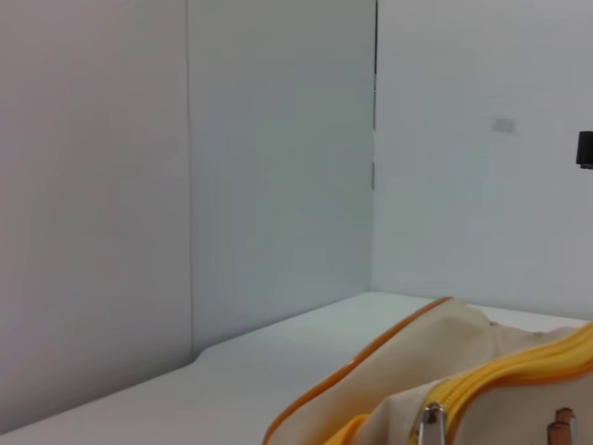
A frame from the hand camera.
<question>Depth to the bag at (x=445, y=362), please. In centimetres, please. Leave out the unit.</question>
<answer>24.8</answer>
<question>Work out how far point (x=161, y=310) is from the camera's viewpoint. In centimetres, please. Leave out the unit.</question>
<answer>56.9</answer>
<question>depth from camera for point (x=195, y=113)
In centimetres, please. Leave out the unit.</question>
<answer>59.6</answer>
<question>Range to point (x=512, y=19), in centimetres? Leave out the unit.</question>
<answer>80.2</answer>
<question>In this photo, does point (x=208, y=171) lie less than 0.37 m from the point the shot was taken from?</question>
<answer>no</answer>
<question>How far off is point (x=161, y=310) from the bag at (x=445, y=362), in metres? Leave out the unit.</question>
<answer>0.378</answer>
